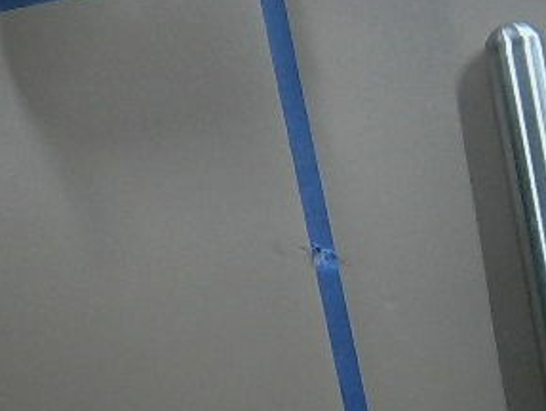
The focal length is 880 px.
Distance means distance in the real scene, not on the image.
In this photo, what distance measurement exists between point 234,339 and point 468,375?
10.1 cm

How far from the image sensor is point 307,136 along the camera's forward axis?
37.8cm

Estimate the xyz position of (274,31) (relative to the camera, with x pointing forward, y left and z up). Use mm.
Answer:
(379, -1, 73)

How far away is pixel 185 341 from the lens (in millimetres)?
376

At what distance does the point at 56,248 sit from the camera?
0.377 metres

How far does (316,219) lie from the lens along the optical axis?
0.377 m

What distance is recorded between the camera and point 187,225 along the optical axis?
377mm

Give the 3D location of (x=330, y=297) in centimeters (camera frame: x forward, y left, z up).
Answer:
(37.6, -2.4, -3.9)

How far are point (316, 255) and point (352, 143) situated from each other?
50mm

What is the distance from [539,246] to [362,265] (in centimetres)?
7.3

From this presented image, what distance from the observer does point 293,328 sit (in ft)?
1.234

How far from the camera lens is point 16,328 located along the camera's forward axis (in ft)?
1.233

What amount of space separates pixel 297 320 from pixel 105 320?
0.082m

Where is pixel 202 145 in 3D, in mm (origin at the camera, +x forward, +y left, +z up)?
(378, 30, 25)

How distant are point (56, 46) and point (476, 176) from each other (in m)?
0.186

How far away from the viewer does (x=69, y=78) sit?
378mm

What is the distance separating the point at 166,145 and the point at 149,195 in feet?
0.073

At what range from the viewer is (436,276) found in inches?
14.82
